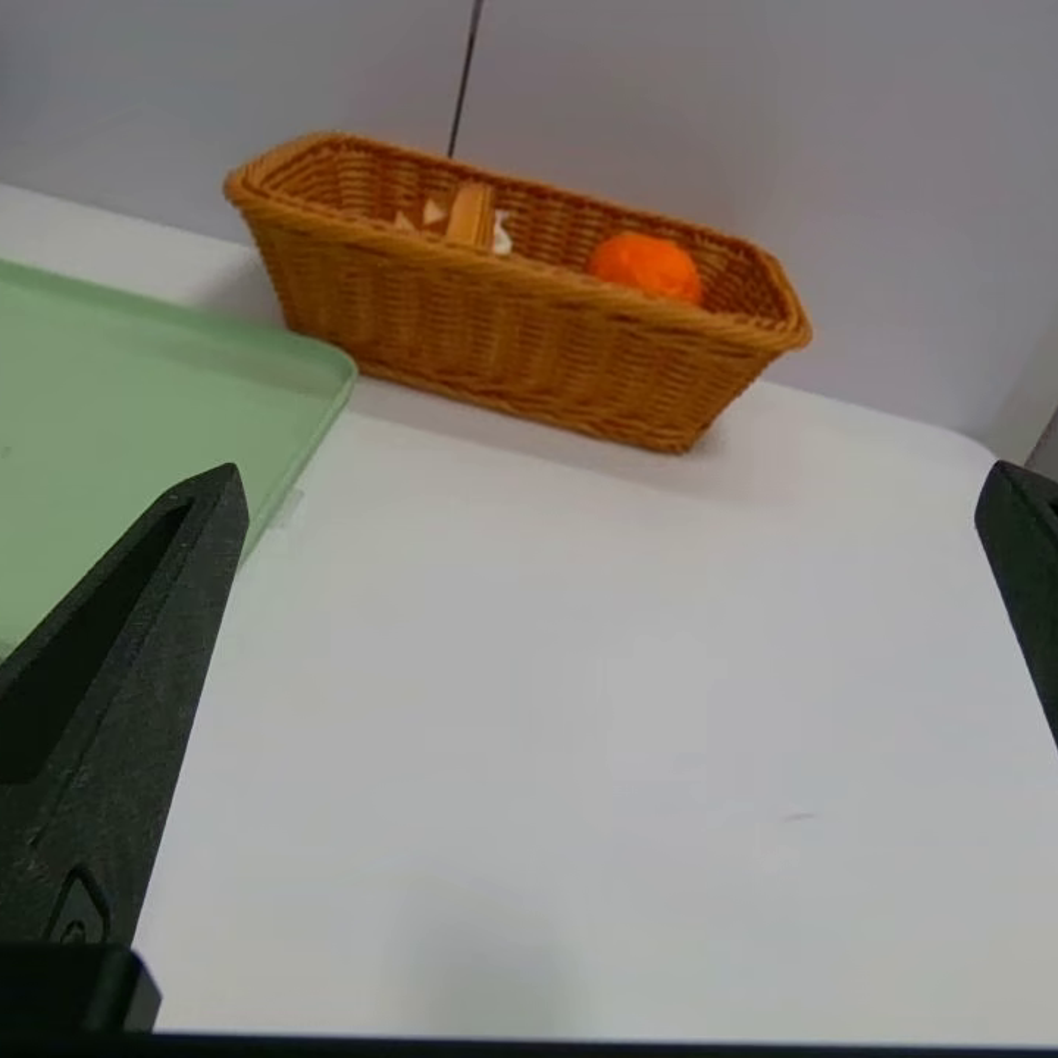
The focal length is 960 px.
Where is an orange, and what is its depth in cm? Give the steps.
Pixel: (639, 259)
Opposite edges: (597, 248), (700, 279)
Size in pixels = √((700 − 597)² + (279 − 248)²) = 108 px
Physical size ≈ 5.9 cm
Depth = focal length × physical size ÷ size in pixels = 960 × 5.9 ÷ 108 = 52.4 cm
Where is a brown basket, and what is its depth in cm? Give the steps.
Pixel: (501, 332)
Opposite edges: (249, 224), (769, 363)
Size in pixels = √((769 − 249)² + (363 − 224)²) = 538 px
Physical size ≈ 25.2 cm
Depth = focal length × physical size ÷ size in pixels = 960 × 25.2 ÷ 538 = 45.0 cm
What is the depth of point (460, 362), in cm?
48.9
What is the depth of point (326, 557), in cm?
35.8
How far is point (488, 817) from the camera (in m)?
0.270
